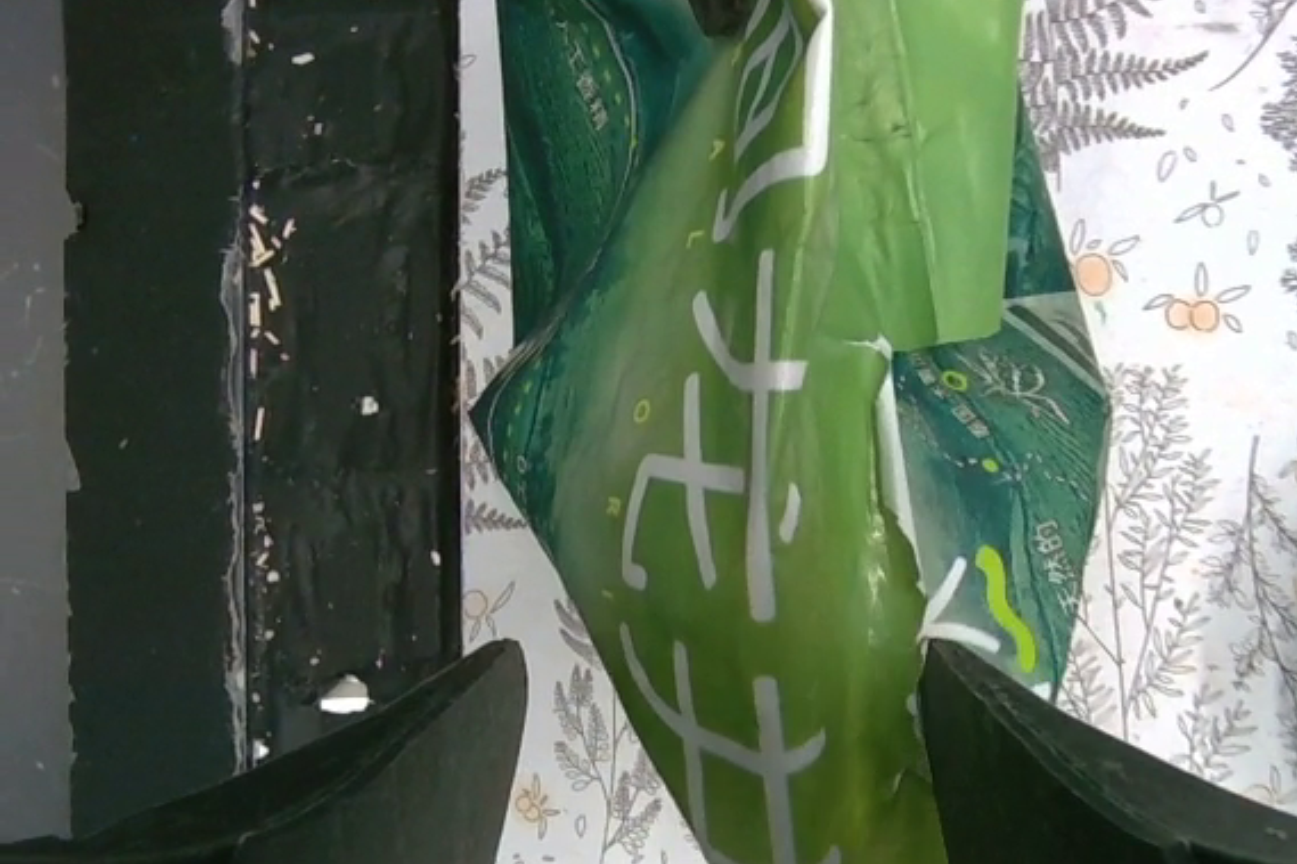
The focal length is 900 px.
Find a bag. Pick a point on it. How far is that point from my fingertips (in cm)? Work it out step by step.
Where the fingertips would meet: at (721, 661), depth ≈ 14.9 cm
Bag: at (767, 210), depth ≈ 11.0 cm
Forward = object depth - fingertip depth = 11.0 - 14.9 = -3.9 cm
Right of the fingertips ≈ 0.6 cm
Down from the fingertips ≈ -6.0 cm
Distance = √(forward² + right² + down²) = √((-3.9)² + 0.6² + (-6.0)²) = 7.2 cm
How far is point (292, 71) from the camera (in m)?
0.28
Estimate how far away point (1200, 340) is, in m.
0.28
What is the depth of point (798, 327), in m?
0.11
